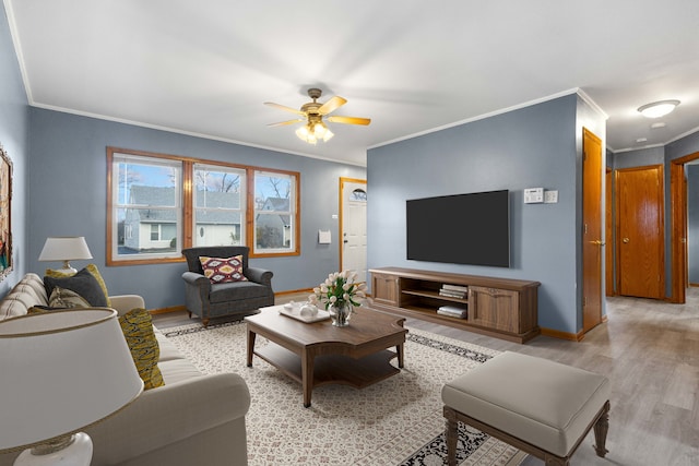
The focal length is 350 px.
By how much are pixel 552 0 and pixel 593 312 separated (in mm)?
3280

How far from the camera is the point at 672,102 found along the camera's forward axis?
143 inches

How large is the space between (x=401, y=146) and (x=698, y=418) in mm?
4186

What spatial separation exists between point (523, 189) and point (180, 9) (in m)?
3.56

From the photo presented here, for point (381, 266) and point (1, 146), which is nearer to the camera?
point (1, 146)

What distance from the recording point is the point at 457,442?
1.70 m

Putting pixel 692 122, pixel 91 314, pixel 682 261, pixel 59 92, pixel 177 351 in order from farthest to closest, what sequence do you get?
pixel 682 261
pixel 692 122
pixel 59 92
pixel 177 351
pixel 91 314

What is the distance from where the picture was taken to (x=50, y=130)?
155 inches

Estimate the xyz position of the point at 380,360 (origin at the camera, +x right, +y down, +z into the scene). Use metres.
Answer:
(0.24, 0.98, 2.66)

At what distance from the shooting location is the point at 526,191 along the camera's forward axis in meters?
3.77

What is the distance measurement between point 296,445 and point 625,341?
3.51 metres

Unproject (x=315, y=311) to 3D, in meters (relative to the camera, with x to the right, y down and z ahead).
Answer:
(-0.28, 0.64, 2.80)

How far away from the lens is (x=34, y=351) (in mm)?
609

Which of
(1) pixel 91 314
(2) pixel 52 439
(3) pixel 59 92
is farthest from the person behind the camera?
(3) pixel 59 92

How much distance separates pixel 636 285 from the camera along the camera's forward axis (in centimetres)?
566

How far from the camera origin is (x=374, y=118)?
427 centimetres

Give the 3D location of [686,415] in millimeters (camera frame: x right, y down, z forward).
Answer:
(2069, 1120, 2119)

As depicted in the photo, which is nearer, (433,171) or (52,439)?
(52,439)

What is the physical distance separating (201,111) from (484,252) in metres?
3.75

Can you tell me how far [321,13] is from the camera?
7.39 ft

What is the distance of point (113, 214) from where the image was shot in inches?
171

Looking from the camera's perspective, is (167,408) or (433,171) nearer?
(167,408)

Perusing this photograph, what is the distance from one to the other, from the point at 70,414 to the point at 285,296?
205 inches
